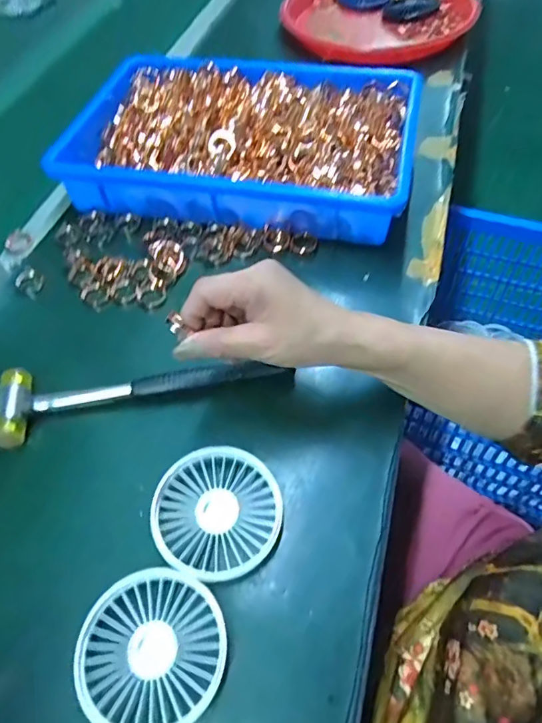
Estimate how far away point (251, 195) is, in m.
0.52
